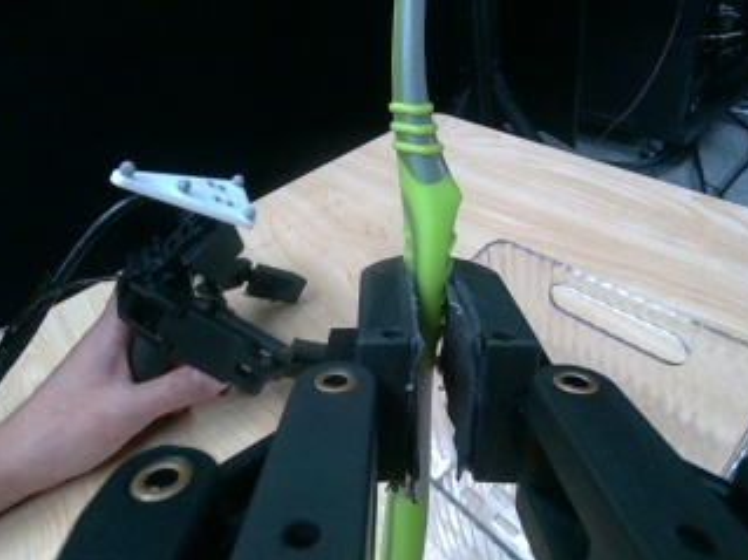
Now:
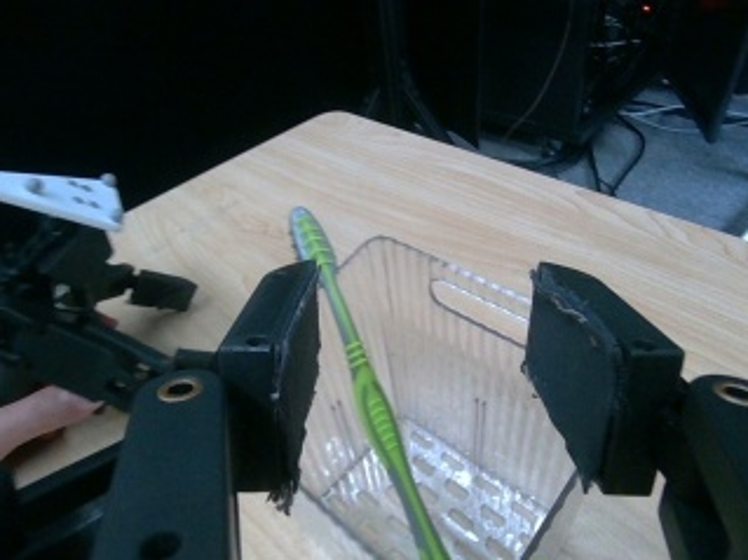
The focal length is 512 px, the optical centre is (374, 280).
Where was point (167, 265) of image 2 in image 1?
[276, 261]
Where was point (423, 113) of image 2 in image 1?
[513, 113]
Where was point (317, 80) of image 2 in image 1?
hidden
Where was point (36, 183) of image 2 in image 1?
[186, 184]
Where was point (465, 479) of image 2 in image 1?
hidden
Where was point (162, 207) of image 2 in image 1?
[271, 205]
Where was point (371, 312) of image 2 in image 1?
hidden
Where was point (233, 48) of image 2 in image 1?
[330, 52]
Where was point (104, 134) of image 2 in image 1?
[211, 136]
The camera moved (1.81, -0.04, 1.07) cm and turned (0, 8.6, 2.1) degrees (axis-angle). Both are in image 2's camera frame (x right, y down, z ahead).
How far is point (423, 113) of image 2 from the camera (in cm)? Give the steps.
In image 1: (513, 113)
Lens distortion: small
Without the rotation = (513, 113) rotated by (0, -8.6, -2.1) degrees = (427, 114)
Disparity in x = 427 - 423 = 4 px, too small to triangulate
Depth by eye ≈ 153.1 cm
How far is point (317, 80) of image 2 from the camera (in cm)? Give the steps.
In image 1: hidden, so can't triangulate
Depth by eye ≈ 123.3 cm
